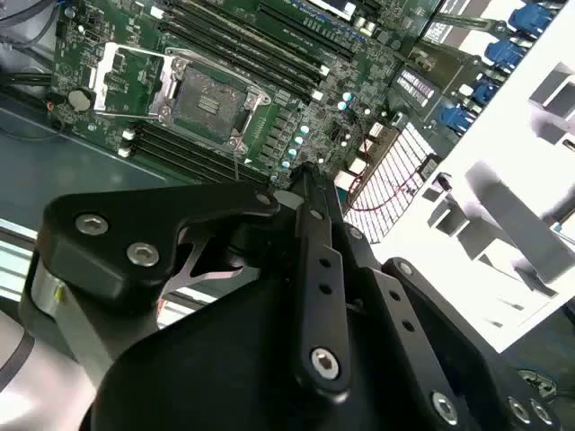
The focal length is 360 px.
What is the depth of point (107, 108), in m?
0.345
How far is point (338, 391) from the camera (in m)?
0.062
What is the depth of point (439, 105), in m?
0.226
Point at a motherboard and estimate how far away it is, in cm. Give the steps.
Pixel: (204, 90)
Endpoints: (53, 93), (387, 93)
Size in the image = 387 - 53 = 334 px
True size ≈ 31.9 cm
Depth = focal length · true size / size in the image = 360 · 31.9 / 334 = 34.4 cm
